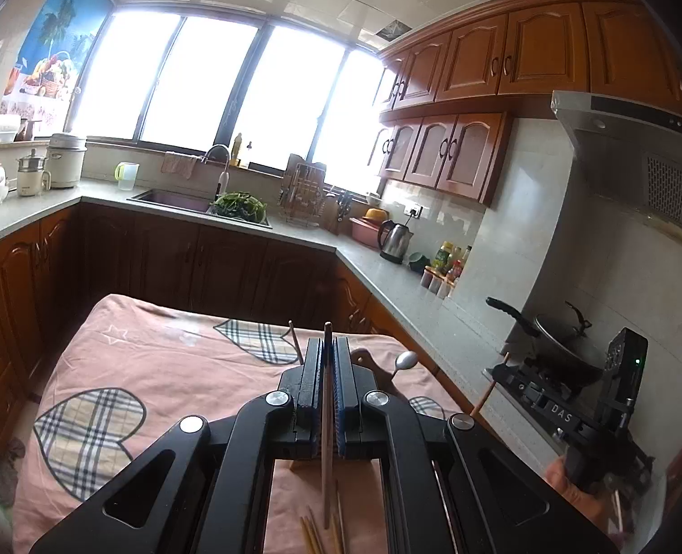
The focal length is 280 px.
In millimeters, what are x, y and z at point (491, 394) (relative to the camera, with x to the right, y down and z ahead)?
(381, 292, 579)

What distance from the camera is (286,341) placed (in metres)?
0.630

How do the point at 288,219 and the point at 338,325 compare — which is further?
the point at 288,219

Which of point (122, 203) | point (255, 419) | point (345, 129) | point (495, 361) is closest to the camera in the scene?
point (255, 419)

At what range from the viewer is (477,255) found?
40.44 inches

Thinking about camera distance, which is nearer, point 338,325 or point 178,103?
point 338,325

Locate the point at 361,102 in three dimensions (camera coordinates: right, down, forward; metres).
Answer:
(0.188, -1.400, 1.925)

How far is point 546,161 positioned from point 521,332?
24.53 inches

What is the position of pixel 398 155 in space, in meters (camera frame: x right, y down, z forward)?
(0.362, -0.747, 1.580)

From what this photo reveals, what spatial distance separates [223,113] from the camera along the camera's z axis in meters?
1.609

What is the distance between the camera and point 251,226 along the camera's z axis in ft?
4.293

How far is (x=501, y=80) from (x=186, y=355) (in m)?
1.322

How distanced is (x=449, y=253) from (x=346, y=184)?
3.550 feet

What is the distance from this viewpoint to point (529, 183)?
32.14 inches

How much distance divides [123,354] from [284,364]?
0.326 metres

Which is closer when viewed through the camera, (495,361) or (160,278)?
(495,361)

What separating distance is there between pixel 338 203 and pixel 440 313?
3.534ft

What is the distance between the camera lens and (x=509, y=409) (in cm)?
53.2

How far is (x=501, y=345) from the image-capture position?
0.847 m

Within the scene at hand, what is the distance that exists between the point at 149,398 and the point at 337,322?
40.43 inches

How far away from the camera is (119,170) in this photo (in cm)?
113.8

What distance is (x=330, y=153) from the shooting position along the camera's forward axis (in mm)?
2010

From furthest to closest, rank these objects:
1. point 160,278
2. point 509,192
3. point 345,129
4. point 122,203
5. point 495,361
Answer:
point 345,129 > point 160,278 > point 122,203 > point 509,192 > point 495,361
